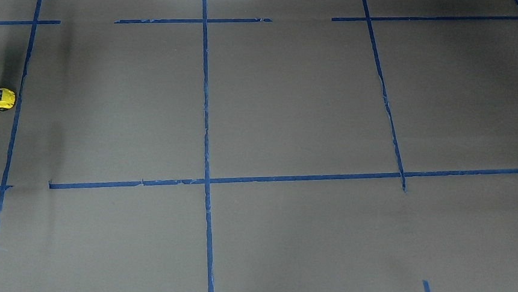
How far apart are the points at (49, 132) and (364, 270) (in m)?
0.682
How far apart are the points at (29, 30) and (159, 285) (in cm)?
64.9
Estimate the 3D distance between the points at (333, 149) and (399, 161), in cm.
14.1
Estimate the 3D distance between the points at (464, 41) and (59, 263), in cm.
102.1
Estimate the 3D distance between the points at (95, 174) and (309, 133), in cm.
44.8
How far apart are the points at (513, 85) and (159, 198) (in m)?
0.841
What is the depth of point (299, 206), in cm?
81.9
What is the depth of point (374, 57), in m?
0.973
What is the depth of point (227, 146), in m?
0.864
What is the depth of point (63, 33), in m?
0.964
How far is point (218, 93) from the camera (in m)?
0.916
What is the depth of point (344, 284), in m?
0.763
